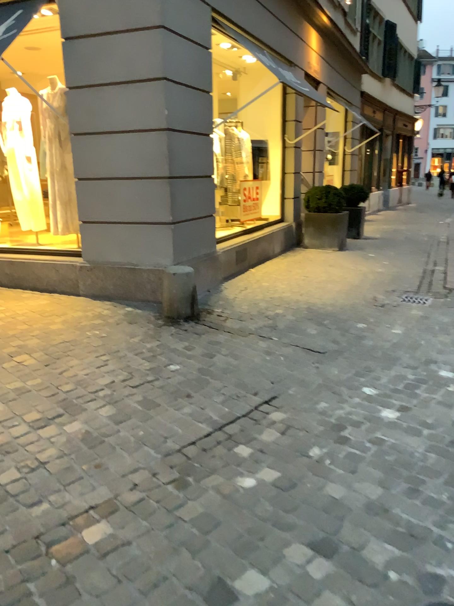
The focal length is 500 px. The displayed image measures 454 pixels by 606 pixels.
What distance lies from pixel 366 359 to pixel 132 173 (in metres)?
2.65

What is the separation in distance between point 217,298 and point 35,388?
7.48 ft

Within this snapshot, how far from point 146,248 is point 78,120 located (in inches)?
52.4

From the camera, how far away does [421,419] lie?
2629 mm

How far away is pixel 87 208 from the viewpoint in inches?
191

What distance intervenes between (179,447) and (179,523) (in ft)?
1.87

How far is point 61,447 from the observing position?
95.2 inches

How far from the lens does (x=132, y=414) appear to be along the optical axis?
2740mm

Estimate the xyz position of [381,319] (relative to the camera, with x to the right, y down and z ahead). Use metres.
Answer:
(1.34, 0.20, 4.35)

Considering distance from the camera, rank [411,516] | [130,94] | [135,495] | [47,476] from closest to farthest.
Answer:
[411,516] → [135,495] → [47,476] → [130,94]

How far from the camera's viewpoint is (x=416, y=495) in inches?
78.7

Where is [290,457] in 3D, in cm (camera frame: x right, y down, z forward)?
(30, 74, 231)

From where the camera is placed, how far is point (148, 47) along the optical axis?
430 centimetres

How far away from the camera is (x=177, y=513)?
193 cm

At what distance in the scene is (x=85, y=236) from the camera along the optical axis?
495 centimetres

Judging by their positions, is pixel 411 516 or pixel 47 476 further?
pixel 47 476

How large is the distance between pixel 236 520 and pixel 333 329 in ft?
8.15

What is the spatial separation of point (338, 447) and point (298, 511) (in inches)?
21.4

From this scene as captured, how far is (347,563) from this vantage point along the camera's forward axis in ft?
5.40

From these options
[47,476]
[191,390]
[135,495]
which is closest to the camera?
[135,495]

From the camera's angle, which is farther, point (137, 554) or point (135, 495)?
point (135, 495)

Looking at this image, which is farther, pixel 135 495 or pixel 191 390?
pixel 191 390

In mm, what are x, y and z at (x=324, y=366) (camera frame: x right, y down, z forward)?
(662, 477, 3385)
